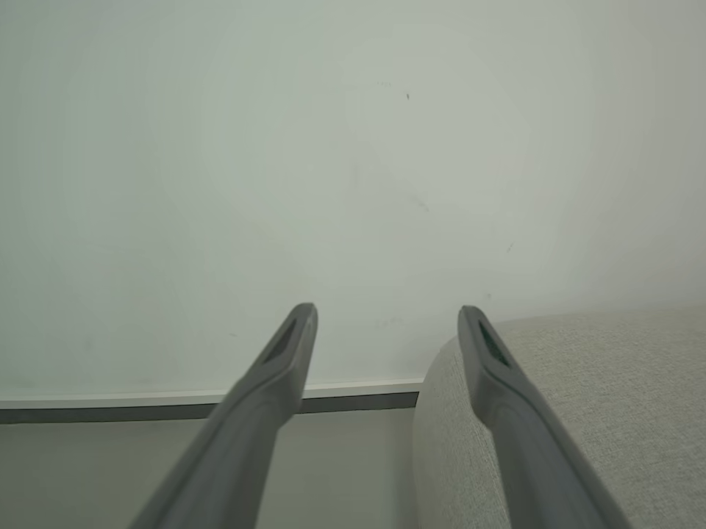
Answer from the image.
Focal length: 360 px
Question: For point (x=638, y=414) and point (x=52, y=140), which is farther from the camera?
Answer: point (x=52, y=140)

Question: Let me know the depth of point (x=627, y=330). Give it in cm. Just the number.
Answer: 33.9

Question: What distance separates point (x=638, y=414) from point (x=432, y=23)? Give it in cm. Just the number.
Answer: 52.3

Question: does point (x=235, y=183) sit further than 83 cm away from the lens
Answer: No.

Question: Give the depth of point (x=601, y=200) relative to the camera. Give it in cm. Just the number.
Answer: 57.2

